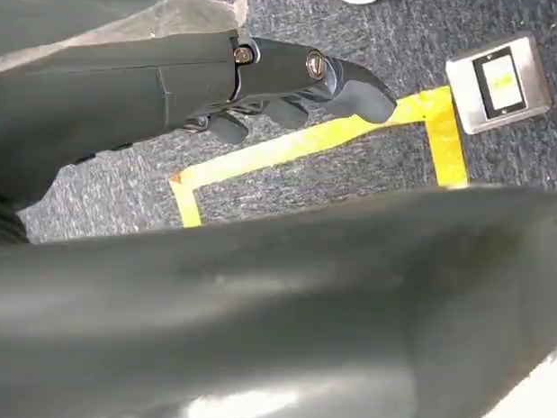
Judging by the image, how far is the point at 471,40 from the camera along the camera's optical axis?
560 mm

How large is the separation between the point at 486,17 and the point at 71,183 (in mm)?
891

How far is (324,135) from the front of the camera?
2.195 ft

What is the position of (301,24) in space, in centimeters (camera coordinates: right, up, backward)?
(4.0, 31.1, -64.8)

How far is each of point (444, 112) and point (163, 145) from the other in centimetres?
53.6

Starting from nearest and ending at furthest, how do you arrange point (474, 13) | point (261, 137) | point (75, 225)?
1. point (474, 13)
2. point (261, 137)
3. point (75, 225)

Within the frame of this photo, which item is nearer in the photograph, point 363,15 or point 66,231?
point 363,15

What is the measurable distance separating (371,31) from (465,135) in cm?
22.2

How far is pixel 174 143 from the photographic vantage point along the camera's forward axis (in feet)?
2.58

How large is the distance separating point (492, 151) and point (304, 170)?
0.988 feet

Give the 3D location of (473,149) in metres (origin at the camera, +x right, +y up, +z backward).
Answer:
(0.298, 0.090, -0.582)

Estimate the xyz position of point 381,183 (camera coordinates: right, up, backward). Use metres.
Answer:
(0.174, 0.043, -0.644)

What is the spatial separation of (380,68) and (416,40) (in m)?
0.07

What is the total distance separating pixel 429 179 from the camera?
0.61m

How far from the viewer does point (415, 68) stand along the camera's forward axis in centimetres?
59.3

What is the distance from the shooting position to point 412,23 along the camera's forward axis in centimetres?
58.4

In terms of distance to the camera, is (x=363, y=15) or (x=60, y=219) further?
(x=60, y=219)

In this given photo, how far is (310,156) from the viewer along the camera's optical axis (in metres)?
0.68

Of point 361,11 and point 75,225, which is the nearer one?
point 361,11

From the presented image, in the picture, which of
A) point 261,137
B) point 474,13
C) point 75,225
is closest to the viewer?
point 474,13

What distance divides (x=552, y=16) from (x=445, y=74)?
0.15 metres

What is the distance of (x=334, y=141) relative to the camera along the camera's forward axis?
0.66 meters

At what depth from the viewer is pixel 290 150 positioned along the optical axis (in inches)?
27.42
